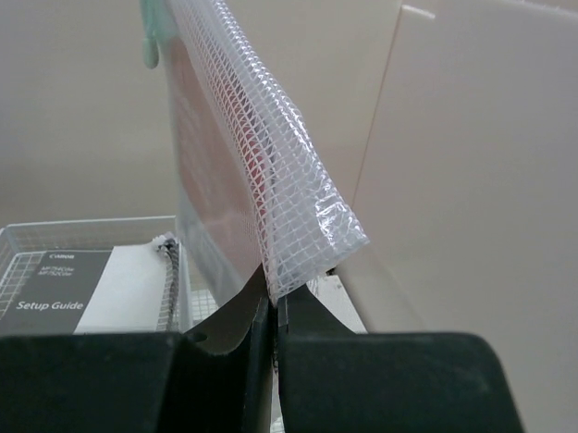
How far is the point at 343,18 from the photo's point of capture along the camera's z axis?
19.62 inches

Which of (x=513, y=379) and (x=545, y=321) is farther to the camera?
(x=513, y=379)

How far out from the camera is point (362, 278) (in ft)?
2.321

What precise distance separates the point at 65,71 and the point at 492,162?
1.665 feet

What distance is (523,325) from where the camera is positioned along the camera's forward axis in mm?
371

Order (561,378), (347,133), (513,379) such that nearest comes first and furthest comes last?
(561,378) → (513,379) → (347,133)

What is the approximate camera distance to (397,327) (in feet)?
1.981

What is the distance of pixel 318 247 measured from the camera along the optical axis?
98 millimetres

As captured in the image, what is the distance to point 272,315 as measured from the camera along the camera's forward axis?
9.2cm

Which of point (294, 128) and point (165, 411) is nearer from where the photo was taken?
point (165, 411)

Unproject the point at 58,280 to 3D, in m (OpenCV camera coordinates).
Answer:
(-0.273, 0.076, 0.433)

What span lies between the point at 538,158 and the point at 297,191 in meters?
0.336

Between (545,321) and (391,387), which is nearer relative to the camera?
(391,387)

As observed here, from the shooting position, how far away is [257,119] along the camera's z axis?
0.116 meters

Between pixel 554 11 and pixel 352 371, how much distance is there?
0.415 m

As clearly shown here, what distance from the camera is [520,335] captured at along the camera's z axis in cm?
37.7

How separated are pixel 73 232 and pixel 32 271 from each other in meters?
0.065

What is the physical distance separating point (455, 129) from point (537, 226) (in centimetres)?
15.1

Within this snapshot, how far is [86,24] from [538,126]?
494 millimetres

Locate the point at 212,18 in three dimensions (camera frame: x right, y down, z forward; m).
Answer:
(-0.030, -0.076, 0.141)

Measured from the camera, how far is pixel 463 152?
0.429 meters

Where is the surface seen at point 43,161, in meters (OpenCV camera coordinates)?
(-0.333, -0.075, 0.496)

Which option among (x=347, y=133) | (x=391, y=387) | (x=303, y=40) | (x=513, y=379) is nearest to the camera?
(x=391, y=387)
